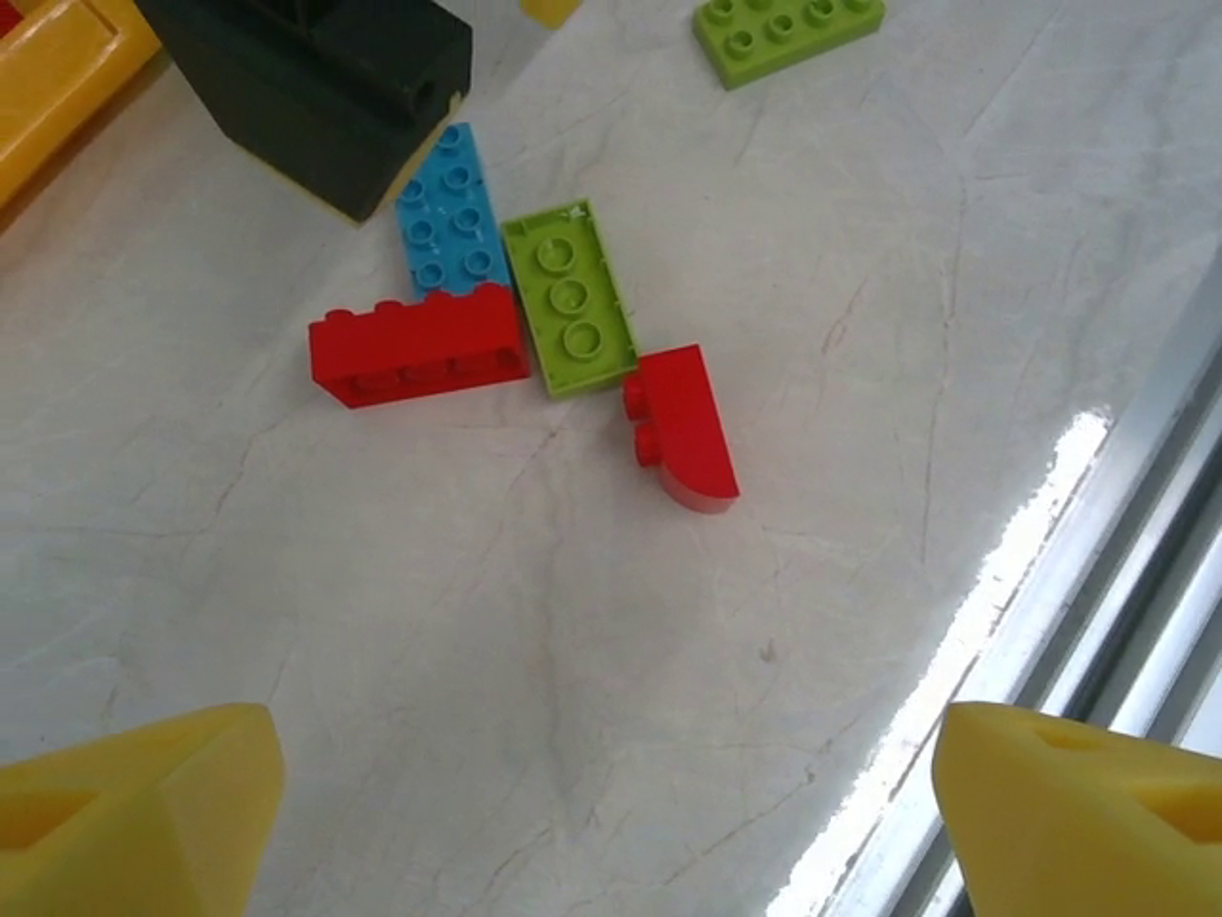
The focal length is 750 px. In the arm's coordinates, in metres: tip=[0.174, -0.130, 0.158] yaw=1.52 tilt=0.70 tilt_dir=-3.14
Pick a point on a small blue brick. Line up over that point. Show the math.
Small blue brick: pixel (443, 209)
Going straight down, the gripper lands at: (625, 689)
Error right in the image ~ -0.057 m
Error up in the image ~ 0.154 m
Image right, in the arm's axes = (cos(yaw), sin(yaw)) = (cos(1.52), sin(1.52)) = (0.051, 0.999)
Image up, in the arm's axes = (-sin(yaw), cos(yaw)) = (-0.999, 0.051)
Move = error right * image right + error up * image up = -0.057 * (0.051, 0.999) + 0.154 * (-0.999, 0.051) = (-0.157, -0.049) m
Target = tip + move = (0.174, -0.130) + (-0.157, -0.049) = (0.017, -0.179) m
Length of the move = sqrt((-0.157)**2 + (-0.049)**2) = 0.164 m
Lined up before the move (within 0.02 m)? 0.164 >= 0.02, so no
